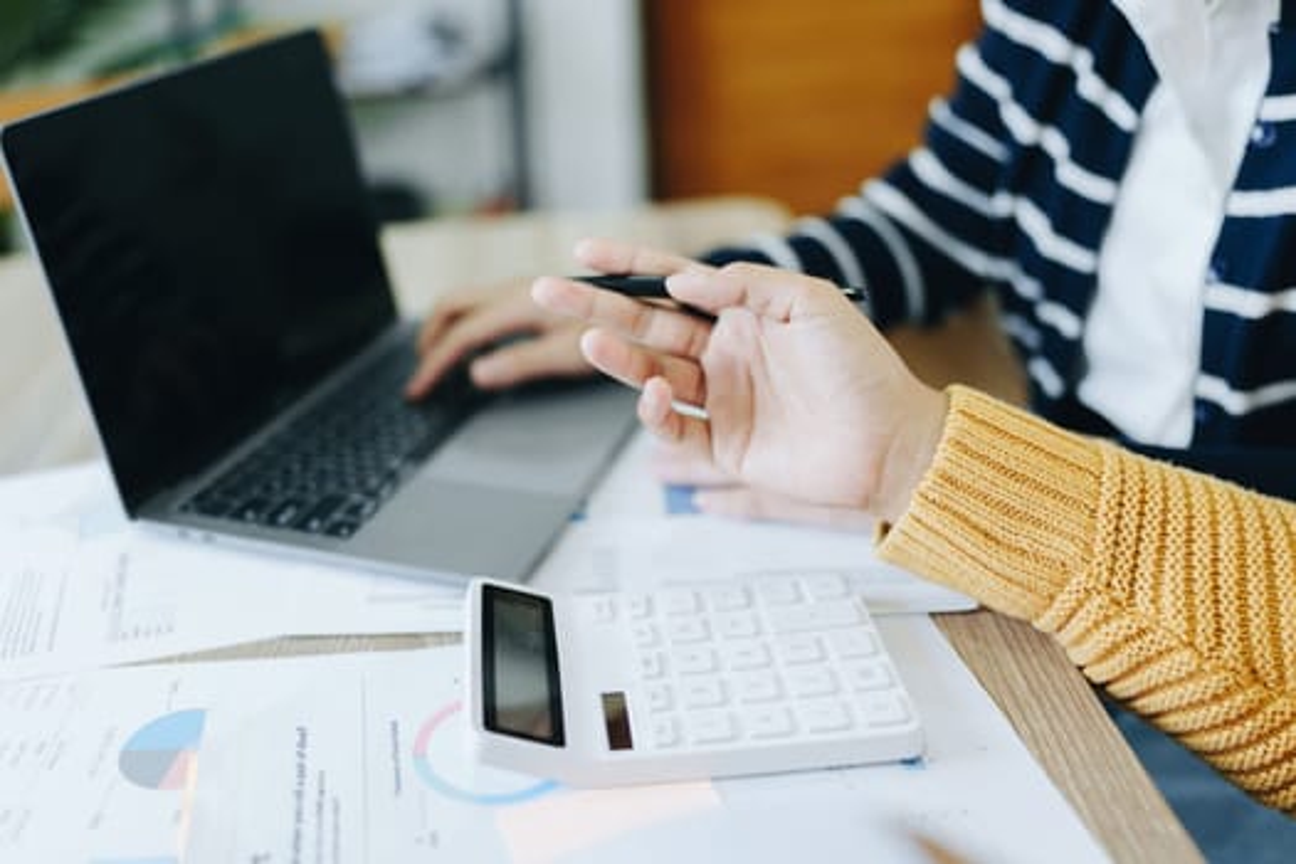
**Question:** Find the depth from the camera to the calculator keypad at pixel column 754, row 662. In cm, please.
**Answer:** 74.8 centimetres

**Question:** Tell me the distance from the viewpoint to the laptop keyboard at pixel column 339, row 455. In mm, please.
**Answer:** 934 millimetres

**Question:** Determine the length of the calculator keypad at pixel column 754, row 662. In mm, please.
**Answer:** 126 millimetres

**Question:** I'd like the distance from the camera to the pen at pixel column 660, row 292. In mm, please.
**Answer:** 838 millimetres

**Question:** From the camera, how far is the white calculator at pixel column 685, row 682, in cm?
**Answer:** 73.9 centimetres

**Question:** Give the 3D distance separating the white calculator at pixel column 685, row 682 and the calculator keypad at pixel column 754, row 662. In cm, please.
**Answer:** 3.0 centimetres

